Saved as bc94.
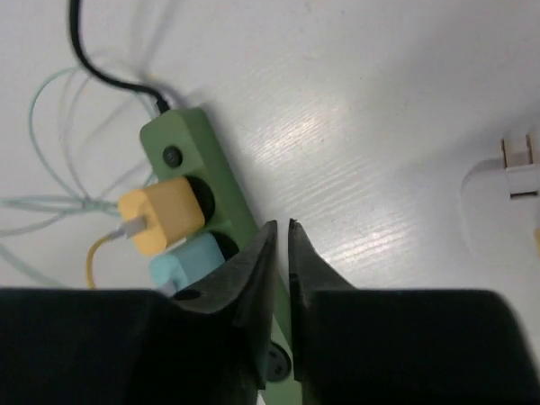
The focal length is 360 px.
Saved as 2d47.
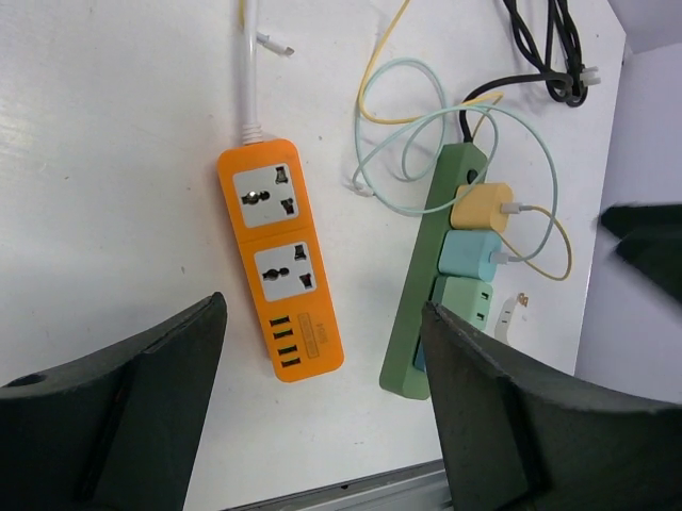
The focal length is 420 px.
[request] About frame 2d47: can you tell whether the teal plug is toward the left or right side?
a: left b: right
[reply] b
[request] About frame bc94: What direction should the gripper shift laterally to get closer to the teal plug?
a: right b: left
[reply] b
